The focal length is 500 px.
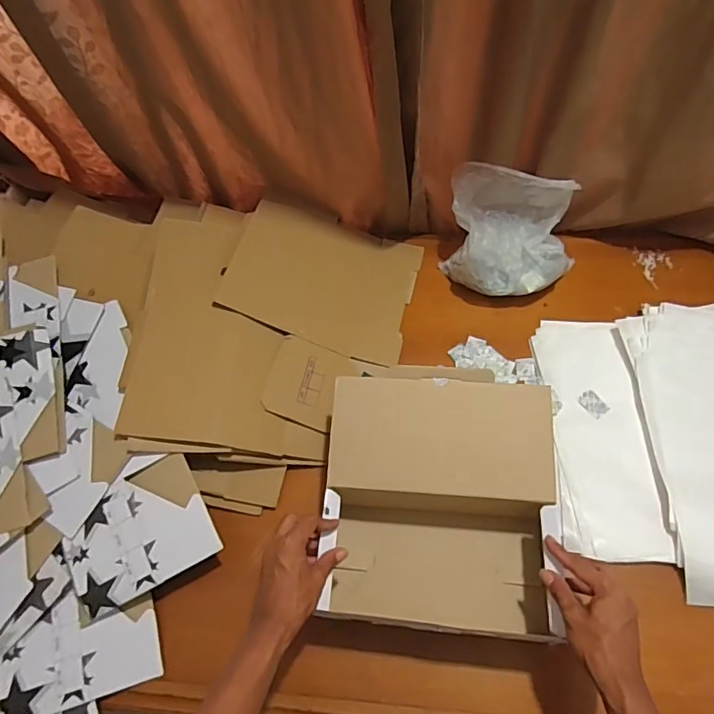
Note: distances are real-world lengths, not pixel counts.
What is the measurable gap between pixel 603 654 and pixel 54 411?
71.8 cm

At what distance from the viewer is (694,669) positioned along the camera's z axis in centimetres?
59.0

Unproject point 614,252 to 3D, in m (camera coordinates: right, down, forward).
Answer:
(0.469, -0.190, 0.907)

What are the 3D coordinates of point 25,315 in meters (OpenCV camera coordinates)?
(-0.509, -0.064, 0.765)

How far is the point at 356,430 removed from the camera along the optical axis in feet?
2.141

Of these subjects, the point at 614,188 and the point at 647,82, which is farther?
the point at 614,188

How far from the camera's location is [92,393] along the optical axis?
2.411ft

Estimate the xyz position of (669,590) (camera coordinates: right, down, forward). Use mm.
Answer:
(392, 293, 626)

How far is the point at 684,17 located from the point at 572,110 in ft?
0.519

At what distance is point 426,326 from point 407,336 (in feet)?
0.126

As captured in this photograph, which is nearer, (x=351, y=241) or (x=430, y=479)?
(x=430, y=479)

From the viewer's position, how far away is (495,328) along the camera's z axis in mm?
846

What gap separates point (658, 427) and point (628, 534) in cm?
16.2

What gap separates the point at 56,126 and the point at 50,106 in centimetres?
3.9

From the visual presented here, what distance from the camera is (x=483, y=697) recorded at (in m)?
0.596

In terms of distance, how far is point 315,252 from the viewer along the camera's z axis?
891mm

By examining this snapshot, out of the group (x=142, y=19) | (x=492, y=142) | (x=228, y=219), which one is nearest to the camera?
(x=142, y=19)

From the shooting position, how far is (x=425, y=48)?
2.106ft

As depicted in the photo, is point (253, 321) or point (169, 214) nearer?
point (253, 321)

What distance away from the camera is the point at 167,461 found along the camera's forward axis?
68.7cm

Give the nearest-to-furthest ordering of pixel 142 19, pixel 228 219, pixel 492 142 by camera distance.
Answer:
pixel 142 19, pixel 492 142, pixel 228 219

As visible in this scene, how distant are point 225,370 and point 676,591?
667mm

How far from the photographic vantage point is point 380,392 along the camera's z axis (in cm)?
66.2
